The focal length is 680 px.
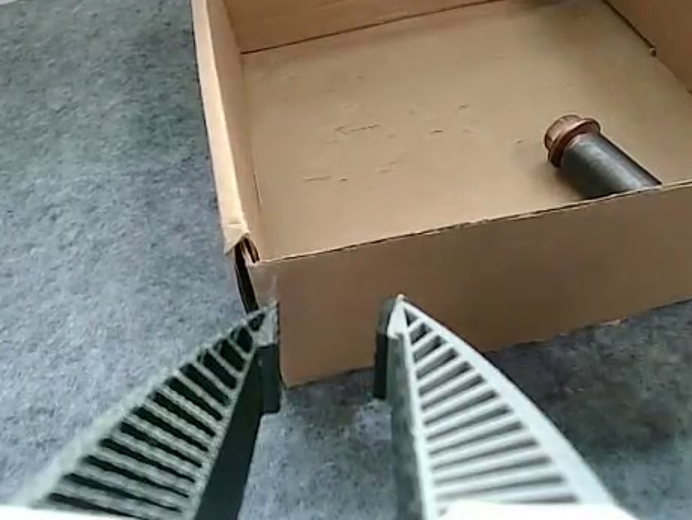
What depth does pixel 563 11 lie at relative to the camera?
1.061ft

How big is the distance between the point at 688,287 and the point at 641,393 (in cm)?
3.5

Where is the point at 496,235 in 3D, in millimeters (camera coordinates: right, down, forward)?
(34, -6, 157)

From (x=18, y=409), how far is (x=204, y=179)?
0.357 feet

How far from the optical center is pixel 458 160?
10.41 inches

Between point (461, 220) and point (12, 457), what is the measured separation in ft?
0.533

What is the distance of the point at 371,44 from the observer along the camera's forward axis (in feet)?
1.051

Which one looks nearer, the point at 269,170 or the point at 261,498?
the point at 261,498

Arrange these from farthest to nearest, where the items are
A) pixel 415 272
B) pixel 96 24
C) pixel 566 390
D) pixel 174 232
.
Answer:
1. pixel 96 24
2. pixel 174 232
3. pixel 566 390
4. pixel 415 272

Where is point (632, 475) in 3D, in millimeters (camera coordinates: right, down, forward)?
(72, 54, 179)

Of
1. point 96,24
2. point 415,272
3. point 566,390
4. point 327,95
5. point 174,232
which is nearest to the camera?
point 415,272

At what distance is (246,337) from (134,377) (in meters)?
0.105

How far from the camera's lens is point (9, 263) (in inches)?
9.79

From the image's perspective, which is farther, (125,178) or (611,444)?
(125,178)

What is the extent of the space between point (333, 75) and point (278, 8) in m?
0.041

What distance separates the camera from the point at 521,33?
315 mm

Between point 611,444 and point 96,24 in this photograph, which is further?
point 96,24

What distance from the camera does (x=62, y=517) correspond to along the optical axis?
74mm

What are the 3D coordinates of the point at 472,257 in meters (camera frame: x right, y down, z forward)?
(0.030, -0.001, 0.162)

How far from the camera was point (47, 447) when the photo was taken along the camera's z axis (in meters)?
0.198

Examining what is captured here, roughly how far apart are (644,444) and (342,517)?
0.265 ft

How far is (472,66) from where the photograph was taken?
0.302 m

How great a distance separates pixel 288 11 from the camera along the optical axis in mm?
311
